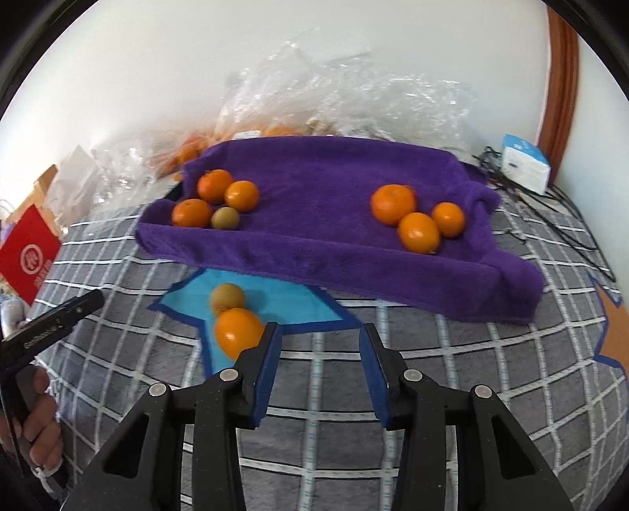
Q: Estimate how far the spot at (457, 195) lies from the spot at (368, 87) in the physical scene. In centimeters, please. Round it. Just the number.
A: 24
Q: which one is more distant the spot at (146, 366) or the spot at (368, 87)
A: spot at (368, 87)
Q: distance camera the spot at (398, 196)
In centimeters, please. Round it. Just the number.
A: 19
Q: Range to the spot at (379, 208)? In centimeters, please. Round it. Just the number.
A: 20
